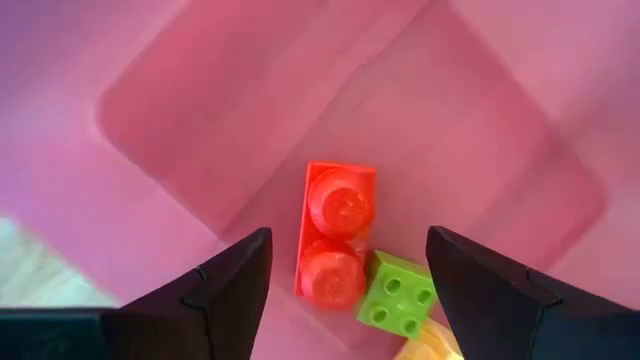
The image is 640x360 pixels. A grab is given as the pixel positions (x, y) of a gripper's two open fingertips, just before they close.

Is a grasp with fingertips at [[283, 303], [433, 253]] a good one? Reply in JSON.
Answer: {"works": false, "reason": "blocked"}

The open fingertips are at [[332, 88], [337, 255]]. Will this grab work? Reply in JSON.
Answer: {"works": false, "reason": "finger_hits_object"}

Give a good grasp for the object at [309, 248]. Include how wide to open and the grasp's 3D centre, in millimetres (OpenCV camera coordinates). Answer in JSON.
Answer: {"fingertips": [[276, 220], [381, 231]], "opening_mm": 53, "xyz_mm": [4, 21, 161]}

